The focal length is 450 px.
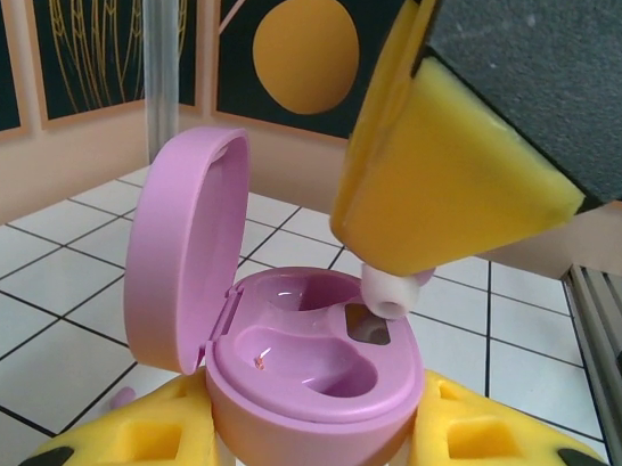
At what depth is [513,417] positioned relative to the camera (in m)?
0.07

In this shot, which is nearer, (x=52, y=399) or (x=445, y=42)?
(x=445, y=42)

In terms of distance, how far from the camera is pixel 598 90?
0.06m

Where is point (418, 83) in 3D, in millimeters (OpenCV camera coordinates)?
(16, -22, 67)

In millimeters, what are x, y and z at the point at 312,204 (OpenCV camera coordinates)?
(3, -50, 801)

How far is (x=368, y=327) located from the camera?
0.296ft

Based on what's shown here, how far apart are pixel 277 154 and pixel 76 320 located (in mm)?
455

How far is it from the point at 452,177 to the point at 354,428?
4.1cm

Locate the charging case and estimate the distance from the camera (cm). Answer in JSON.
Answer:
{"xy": [313, 393], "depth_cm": 6.8}

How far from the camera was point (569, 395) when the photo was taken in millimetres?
436

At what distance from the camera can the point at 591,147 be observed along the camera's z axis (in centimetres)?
6.6

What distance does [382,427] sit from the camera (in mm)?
66

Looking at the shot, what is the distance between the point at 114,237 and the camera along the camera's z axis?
57.3 centimetres

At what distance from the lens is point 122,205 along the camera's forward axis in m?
0.66

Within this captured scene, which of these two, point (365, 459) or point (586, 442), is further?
point (586, 442)

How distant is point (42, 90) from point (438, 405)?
672mm

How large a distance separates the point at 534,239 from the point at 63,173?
719 mm

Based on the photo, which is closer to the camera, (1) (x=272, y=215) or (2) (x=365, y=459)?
(2) (x=365, y=459)
